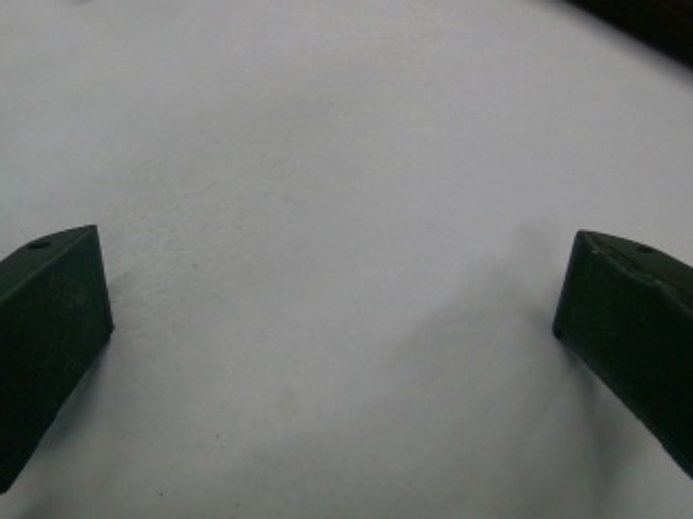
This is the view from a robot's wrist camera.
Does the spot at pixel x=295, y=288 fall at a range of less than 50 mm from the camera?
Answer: no
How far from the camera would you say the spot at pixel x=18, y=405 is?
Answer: ~60 mm
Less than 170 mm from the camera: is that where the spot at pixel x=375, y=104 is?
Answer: yes
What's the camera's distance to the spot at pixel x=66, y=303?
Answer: ~71 mm
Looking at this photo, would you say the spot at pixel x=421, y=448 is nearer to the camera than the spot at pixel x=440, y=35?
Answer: yes
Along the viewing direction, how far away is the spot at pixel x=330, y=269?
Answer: ~103 mm
